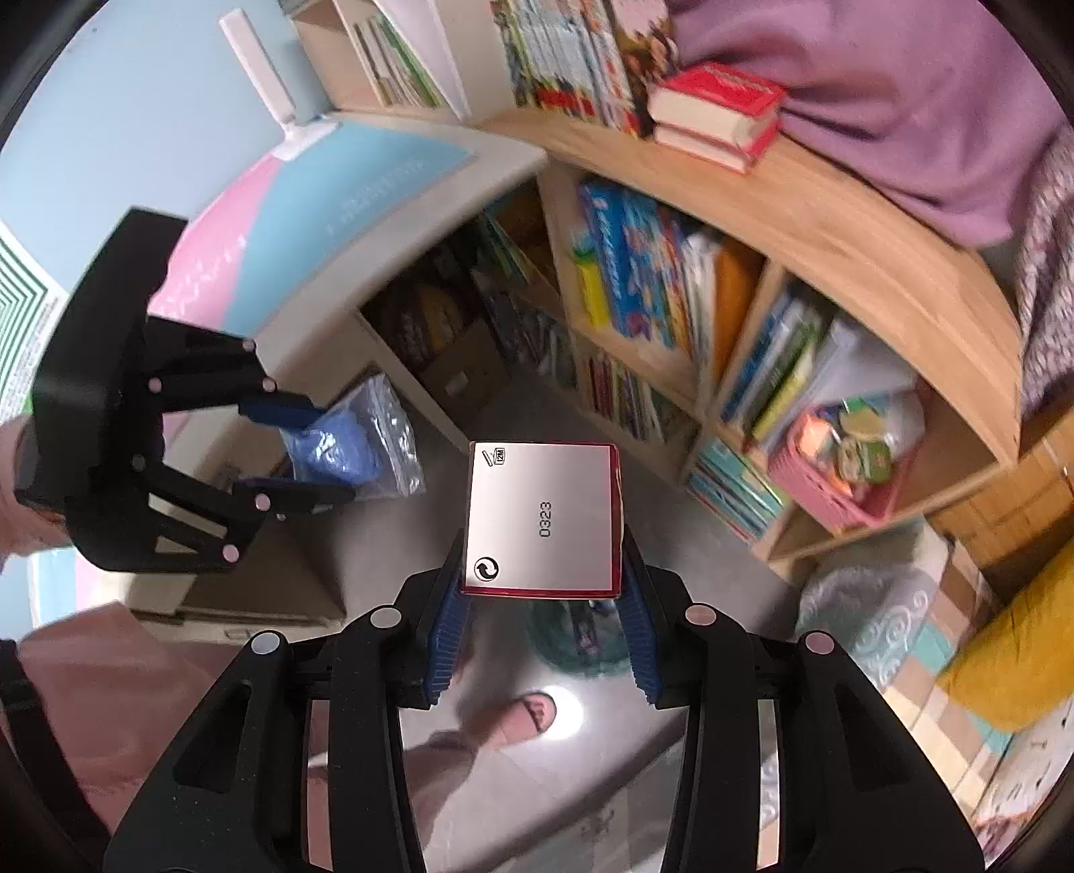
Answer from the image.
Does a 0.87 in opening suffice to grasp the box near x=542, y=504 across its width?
No.
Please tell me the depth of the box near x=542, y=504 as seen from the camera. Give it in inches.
3.9
